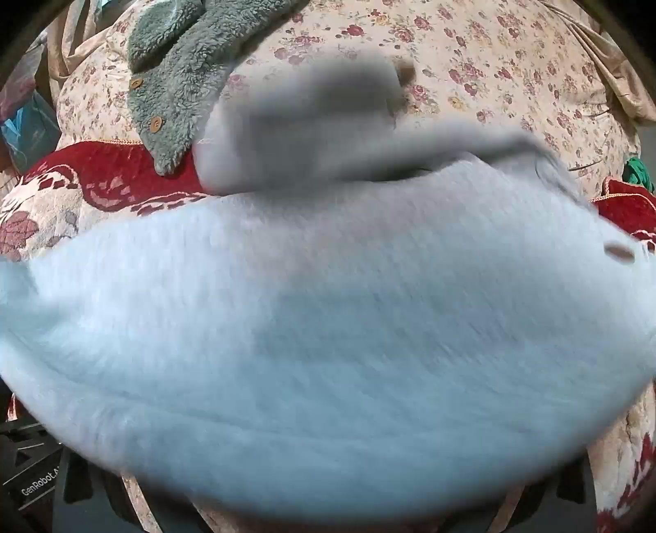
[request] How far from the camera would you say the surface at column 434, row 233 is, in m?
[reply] 0.159 m.
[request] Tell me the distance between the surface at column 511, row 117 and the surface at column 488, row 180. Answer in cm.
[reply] 21.8 cm.
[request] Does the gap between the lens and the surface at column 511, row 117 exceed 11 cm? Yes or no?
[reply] Yes.
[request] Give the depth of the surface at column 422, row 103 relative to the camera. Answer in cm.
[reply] 25.8 cm.
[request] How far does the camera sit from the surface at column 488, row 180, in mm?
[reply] 188 mm.
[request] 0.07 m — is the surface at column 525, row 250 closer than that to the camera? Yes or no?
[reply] No.
